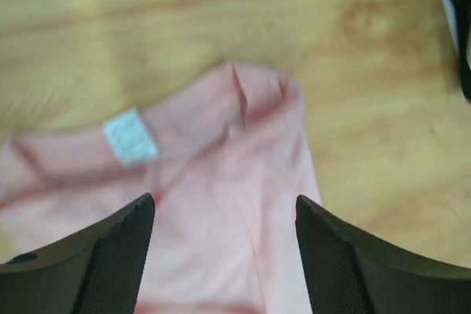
- Guess how far the pink t-shirt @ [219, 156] is from the lens.
[1] 11.8 cm
[2] 22.7 cm
- [2] 22.7 cm
- Determine the left-right offset of the pink t-shirt from the fingertips.
- Left 0.4 cm.
